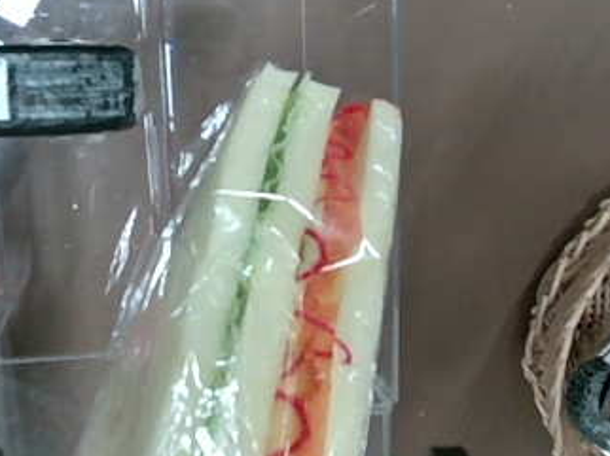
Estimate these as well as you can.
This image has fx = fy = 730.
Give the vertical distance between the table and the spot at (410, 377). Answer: Roughly 0.0 in
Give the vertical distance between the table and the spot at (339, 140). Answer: Roughly 6.6 in
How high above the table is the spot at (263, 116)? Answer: Roughly 6.6 in
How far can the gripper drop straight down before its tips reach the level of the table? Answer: Roughly 9.5 in
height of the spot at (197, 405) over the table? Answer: Roughly 9.2 in
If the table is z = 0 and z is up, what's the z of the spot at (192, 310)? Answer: Roughly 8.5 in
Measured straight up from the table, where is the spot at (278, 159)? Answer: Roughly 7.0 in
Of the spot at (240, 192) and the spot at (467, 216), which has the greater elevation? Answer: The spot at (240, 192)
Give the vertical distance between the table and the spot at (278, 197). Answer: Roughly 7.4 in
